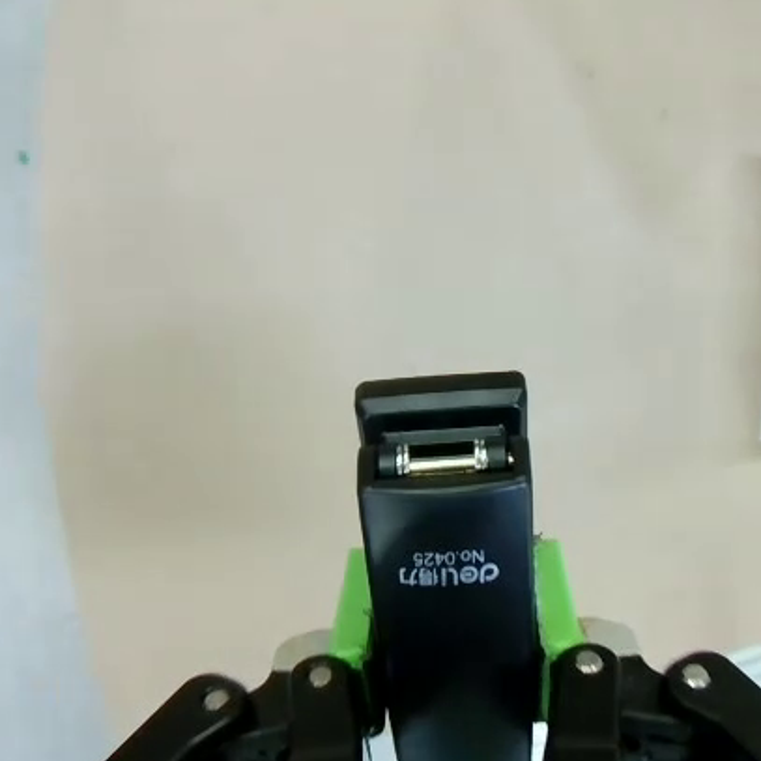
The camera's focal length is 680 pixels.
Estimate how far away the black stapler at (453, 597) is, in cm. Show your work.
True size ≈ 2.7 cm
Edges: (371, 603), (535, 592)
Size in pixels = √((535 - 371)² + (603 - 592)²) = 164 px
Distance = focal length · true size / size in pixels = 680 · 2.7 / 164 = 11.2 cm
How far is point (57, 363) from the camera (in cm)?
34.0
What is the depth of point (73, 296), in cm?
33.7
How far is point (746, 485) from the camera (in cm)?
45.9
